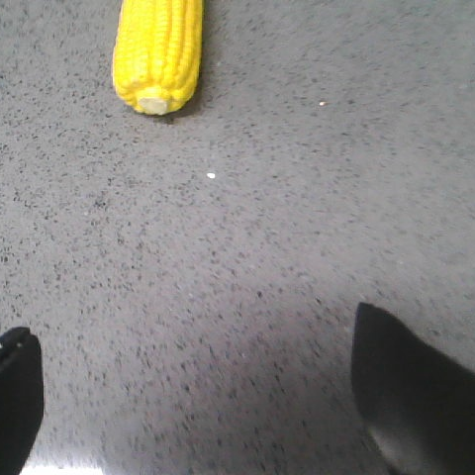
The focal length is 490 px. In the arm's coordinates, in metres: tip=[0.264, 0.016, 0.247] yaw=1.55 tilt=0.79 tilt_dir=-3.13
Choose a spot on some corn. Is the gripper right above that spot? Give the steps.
Corn: pixel (157, 47)
Going straight down, the gripper lands at: (212, 409)
Gap right in the picture ≈ -0.024 m
Gap up in the picture ≈ 0.187 m
Picture right, in the arm's axes = (cos(yaw), sin(yaw)) = (cos(1.55), sin(1.55)) = (0.021, 1.000)
Picture up, in the arm's axes = (-sin(yaw), cos(yaw)) = (-1.000, 0.021)
Move = gap right × picture right + gap up × picture up = -0.024 × (0.021, 1.000) + 0.187 × (-1.000, 0.021) = (-0.188, -0.020) m
Target = tip + move = (0.264, 0.016) + (-0.188, -0.020) = (0.076, -0.004) m
Length of the move = √((-0.188)² + (-0.020)²) = 0.189 m
Lined up (within 0.02 m)? 0.189 ≥ 0.02, so no
